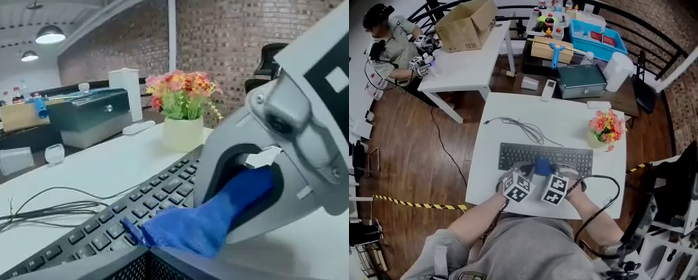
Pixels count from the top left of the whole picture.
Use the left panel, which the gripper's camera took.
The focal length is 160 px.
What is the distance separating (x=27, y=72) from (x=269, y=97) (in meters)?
6.121

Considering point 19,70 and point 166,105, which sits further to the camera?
point 19,70

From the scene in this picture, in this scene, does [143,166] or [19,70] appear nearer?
[143,166]

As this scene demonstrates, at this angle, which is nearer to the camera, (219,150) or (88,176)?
(219,150)

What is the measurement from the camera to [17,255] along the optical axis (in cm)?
9.6

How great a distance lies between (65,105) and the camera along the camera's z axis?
350 mm

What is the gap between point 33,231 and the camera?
13.5 cm

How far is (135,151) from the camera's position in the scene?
384 millimetres

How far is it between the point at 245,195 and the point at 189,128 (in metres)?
0.257

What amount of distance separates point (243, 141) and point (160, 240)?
0.101m

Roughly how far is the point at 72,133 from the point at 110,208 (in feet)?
1.108

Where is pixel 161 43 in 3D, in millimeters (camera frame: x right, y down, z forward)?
(-160, -1562, 2421)

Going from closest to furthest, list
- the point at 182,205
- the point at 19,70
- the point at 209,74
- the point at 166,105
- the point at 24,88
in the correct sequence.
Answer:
the point at 182,205 → the point at 166,105 → the point at 24,88 → the point at 209,74 → the point at 19,70

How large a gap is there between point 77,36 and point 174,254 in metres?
5.358

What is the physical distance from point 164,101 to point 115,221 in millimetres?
272

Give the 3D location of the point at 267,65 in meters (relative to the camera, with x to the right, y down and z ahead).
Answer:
(0.535, -0.438, 0.849)

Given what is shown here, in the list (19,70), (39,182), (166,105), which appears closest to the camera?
(39,182)

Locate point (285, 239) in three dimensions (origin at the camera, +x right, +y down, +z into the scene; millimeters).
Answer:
(151, 120, 163)

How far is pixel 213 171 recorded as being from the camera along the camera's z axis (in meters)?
0.140

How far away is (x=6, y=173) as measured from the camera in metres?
0.251

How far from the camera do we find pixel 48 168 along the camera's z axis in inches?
11.50

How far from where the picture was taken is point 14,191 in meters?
0.200

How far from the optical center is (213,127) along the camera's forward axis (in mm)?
2307
